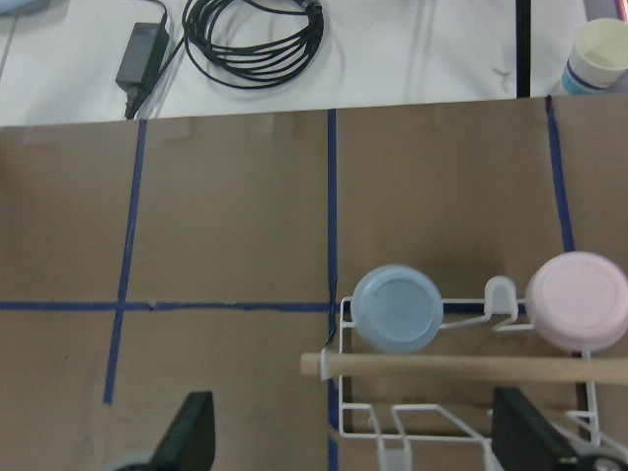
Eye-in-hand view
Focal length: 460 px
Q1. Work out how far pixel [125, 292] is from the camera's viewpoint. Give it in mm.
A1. The camera is 517 mm from pixel [125, 292].

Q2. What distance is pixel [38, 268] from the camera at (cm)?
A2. 54.1 cm from the camera.

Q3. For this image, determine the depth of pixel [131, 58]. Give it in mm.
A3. Looks like 664 mm.

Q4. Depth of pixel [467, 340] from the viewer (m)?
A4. 0.449 m from the camera.

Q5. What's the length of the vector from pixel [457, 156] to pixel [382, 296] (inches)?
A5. Straight line: 9.9 in.

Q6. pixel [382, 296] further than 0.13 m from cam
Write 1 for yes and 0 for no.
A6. 1

